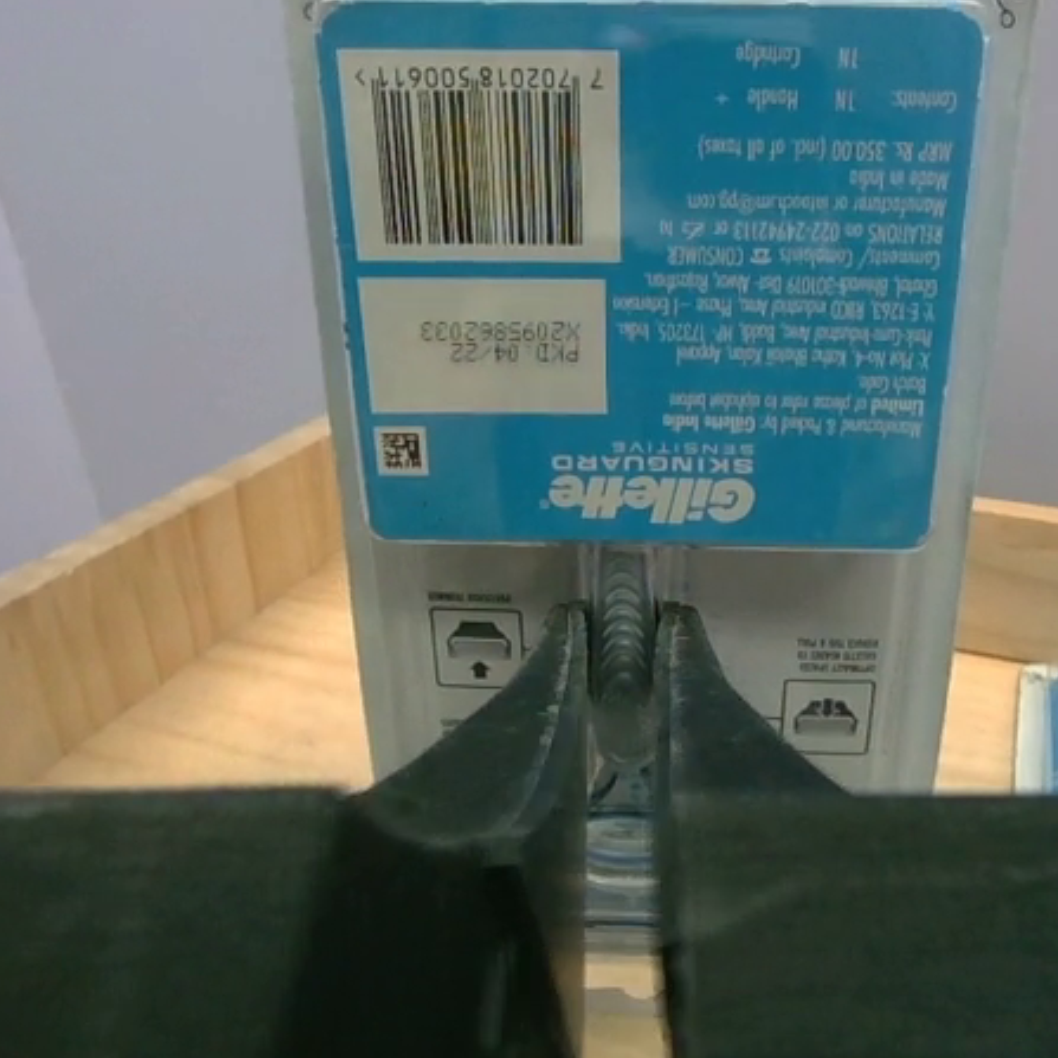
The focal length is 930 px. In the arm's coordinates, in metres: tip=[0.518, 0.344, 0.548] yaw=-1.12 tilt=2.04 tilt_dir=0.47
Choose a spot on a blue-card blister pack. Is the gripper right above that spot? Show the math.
Blue-card blister pack: pixel (659, 195)
Going straight down, the gripper lands at: (629, 1040)
Error right in the picture ≈ 0.004 m
Error up in the picture ≈ -0.016 m, after correcting for the viewing angle (in raw pixels, the point is above the landing spot)
Picture right, in the arm's axes = (cos(yaw), sin(yaw)) = (cos(-1.12), sin(-1.12)) = (0.436, -0.900)
Picture up, in the arm's axes = (-sin(yaw), cos(yaw)) = (0.900, 0.436)
Move = error right * picture right + error up * picture up = 0.004 * (0.436, -0.900) + (-0.016) * (0.900, 0.436) = (-0.013, -0.011) m
Target = tip + move = (0.518, 0.344) + (-0.013, -0.011) = (0.505, 0.333) m
Length of the move = sqrt((-0.013)^2 + (-0.011)^2) = 0.017 m
Lined up (within 0.02 m)? 0.017 < 0.02, so yes
